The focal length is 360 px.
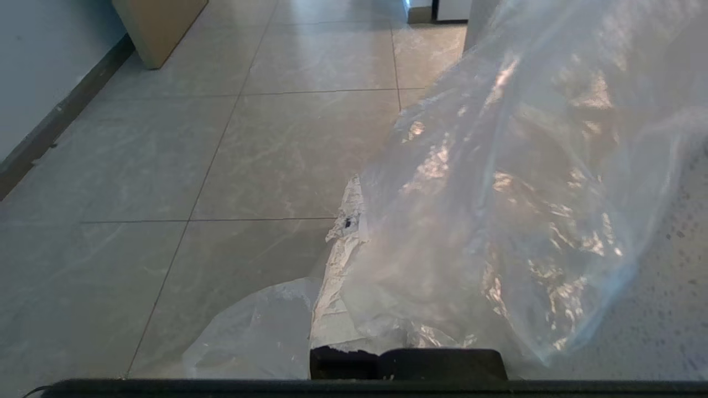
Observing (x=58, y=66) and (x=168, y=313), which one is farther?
(x=58, y=66)

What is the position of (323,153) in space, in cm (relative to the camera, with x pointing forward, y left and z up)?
(113.3, 10.2, 14.6)

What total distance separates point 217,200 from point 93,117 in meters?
0.72

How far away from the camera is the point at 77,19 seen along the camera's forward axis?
136.7 cm

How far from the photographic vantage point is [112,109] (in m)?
1.36

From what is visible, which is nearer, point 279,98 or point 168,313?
point 168,313

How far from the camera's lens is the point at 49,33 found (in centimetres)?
124.2

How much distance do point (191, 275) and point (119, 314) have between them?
170 millimetres

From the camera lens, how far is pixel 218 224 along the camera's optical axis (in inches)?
38.11

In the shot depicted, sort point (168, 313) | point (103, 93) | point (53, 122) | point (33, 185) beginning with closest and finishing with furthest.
1. point (168, 313)
2. point (33, 185)
3. point (53, 122)
4. point (103, 93)

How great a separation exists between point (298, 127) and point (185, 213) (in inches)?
18.18

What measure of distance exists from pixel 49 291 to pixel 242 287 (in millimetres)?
472

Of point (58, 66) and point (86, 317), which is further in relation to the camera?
point (58, 66)

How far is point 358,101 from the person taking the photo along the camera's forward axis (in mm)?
1316

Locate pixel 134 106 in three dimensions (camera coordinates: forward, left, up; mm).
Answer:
(1359, 845, 357)

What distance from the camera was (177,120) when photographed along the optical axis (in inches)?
50.89

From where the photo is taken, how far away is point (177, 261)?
895 millimetres

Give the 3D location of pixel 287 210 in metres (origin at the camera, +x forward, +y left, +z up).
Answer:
(0.990, 0.187, -0.028)

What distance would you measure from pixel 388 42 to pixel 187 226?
1.18m

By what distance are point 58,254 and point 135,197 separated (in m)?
0.23

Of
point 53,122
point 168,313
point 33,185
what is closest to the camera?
point 168,313

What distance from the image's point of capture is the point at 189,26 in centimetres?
179.9

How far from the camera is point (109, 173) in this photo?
1123 mm
